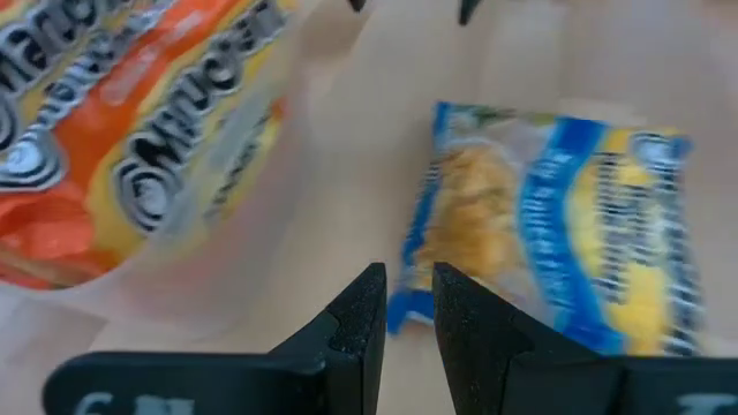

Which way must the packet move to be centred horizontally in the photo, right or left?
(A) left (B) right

A

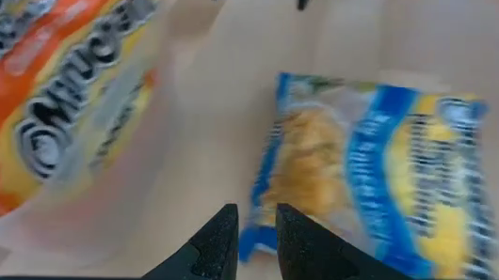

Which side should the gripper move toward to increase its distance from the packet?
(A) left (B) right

A

